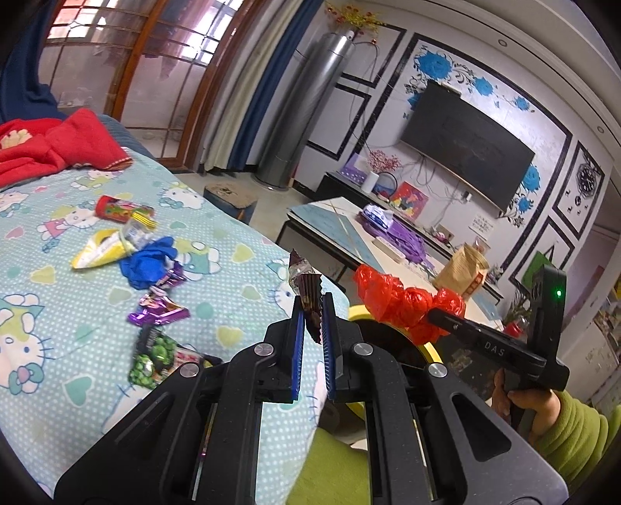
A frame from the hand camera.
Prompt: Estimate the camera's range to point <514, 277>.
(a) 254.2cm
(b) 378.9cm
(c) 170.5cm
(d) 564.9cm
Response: (c)

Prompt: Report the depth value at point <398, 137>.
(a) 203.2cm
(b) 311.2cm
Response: (a)

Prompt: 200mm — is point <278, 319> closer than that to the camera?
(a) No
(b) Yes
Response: (a)

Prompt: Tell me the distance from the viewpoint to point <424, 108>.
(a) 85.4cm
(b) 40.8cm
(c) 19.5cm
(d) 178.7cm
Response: (d)

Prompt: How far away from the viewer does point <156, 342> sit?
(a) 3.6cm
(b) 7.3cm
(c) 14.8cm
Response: (c)

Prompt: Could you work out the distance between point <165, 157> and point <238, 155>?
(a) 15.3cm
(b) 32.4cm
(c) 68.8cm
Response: (c)

